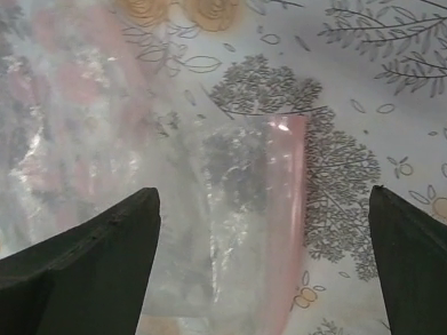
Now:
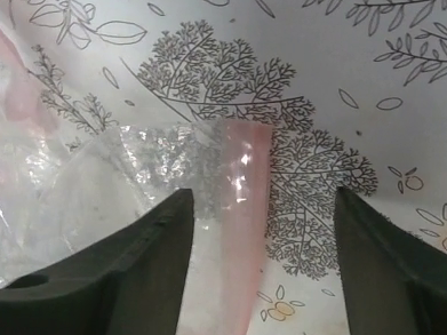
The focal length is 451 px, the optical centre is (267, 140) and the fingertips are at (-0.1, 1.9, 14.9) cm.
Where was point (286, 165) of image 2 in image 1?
[313, 160]
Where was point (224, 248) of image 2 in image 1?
[265, 238]
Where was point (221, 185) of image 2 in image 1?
[264, 181]
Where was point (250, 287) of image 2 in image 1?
[286, 276]
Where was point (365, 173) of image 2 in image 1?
[371, 163]
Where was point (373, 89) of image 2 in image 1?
[374, 98]
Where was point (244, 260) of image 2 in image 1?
[281, 248]
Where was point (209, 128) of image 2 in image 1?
[258, 133]
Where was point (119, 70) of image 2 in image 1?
[197, 91]
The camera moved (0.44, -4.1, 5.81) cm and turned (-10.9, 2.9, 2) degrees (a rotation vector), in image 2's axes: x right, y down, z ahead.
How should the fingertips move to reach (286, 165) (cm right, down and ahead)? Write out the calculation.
Match in image 1: (313, 160)
Lens distortion: small
With the camera's turn undone = (313, 160) rotated by (10.9, -2.9, -2) degrees = (289, 73)
Shift in y = 73 - 165 = -92 px
Pixels from centre = 73 - 140 = -67 px
Depth = (focal length * move down - pixels from centre * move ahead) / shift = (451 * (-4.1) - (-67) * 5.81) / (-92) = (-1849.1 - (-389.27)) / (-92) = -1459.83 / (-92) = 15.9 cm
Right of the camera = (x - centre x) * depth / focal length = (286 - 267) * 15.9 / 451 = 0.7 cm
Down from the camera = (y - centre y) * depth / focal length = (165 - 140) * 15.9 / 451 = 0.9 cm
From the fingertips = (right, down, depth) - fingertips = (0.7, 0.9, 15.9) - (-0.1, 1.9, 14.9) = (0.8, -1.0, 1.0) cm
Would the fingertips close on that exact spot? maybe
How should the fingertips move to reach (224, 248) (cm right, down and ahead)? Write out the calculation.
Match in image 1: (265, 238)
Lens distortion: small
With the camera's turn undone = (265, 238) rotated by (10.9, -2.9, -2) degrees = (244, 151)
Shift in y = 151 - 248 = -97 px
Pixels from centre = 151 - 140 = 11 px
Depth = (focal length * move down - pixels from centre * move ahead) / shift = (451 * (-4.1) - 11 * 5.81) / (-97) = (-1849.1 - 63.91) / (-97) = -1913.01 / (-97) = 19.7 cm
Right of the camera = (x - centre x) * depth / focal length = (224 - 267) * 19.7 / 451 = -1.9 cm
Down from the camera = (y - centre y) * depth / focal length = (248 - 140) * 19.7 / 451 = 4.7 cm
From the fingertips = (right, down, depth) - fingertips = (-1.9, 4.7, 19.7) - (-0.1, 1.9, 14.9) = (-1.8, 2.8, 4.8) cm
Would the fingertips close on that exact spot? no
